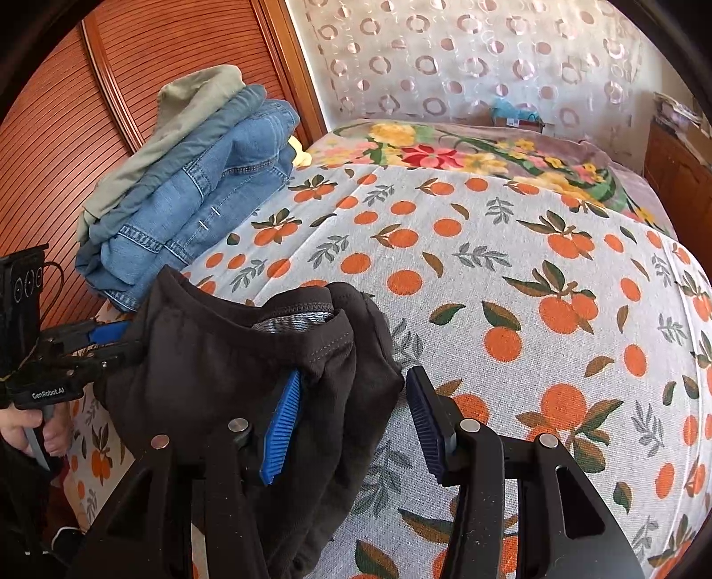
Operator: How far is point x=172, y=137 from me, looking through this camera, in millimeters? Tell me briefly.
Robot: Point x=172, y=137 has a depth from the camera of 171 millimeters.
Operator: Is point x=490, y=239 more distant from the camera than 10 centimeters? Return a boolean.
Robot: True
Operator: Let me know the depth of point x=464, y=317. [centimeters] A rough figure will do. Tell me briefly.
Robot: The z-distance from the camera to point x=464, y=317 is 14 centimeters.
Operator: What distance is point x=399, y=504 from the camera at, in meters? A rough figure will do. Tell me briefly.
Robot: Point x=399, y=504 is at a depth of 0.09 meters.
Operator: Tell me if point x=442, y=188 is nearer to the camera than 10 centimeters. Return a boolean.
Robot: False
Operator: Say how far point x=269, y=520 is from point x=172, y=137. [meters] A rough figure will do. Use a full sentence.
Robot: The direct distance between point x=269, y=520 and point x=172, y=137 works out to 0.28 meters.
